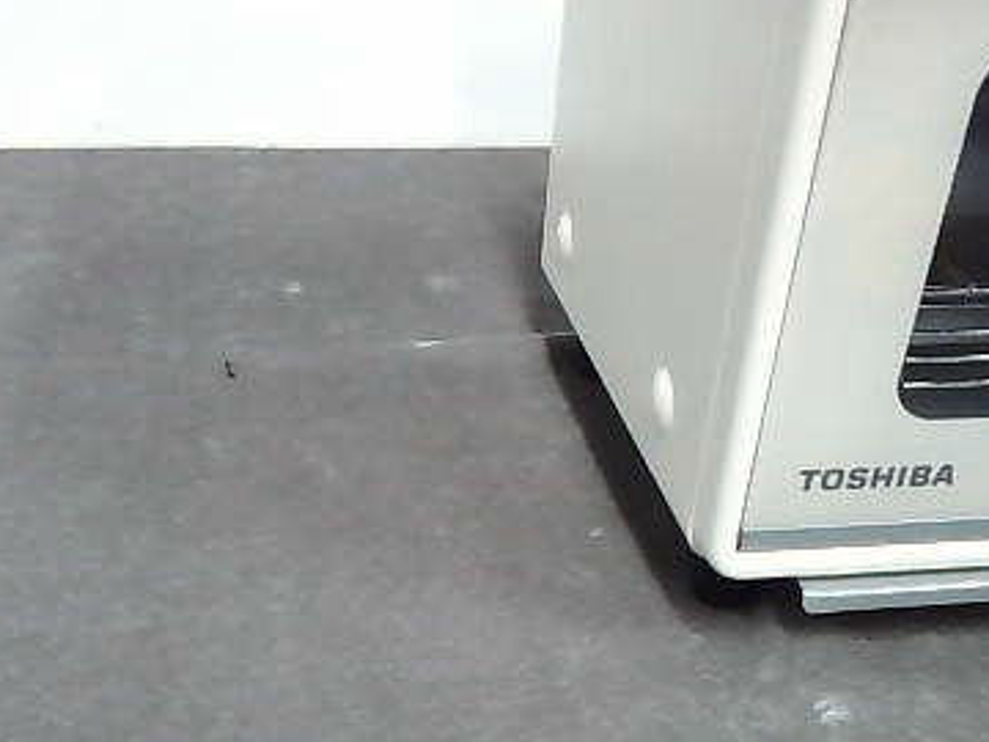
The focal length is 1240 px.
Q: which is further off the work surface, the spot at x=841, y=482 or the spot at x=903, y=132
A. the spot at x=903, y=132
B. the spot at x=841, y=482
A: A
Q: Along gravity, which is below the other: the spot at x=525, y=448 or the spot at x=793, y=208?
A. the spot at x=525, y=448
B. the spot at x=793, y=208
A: A
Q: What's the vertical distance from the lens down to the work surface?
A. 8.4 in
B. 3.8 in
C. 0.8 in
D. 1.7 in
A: A
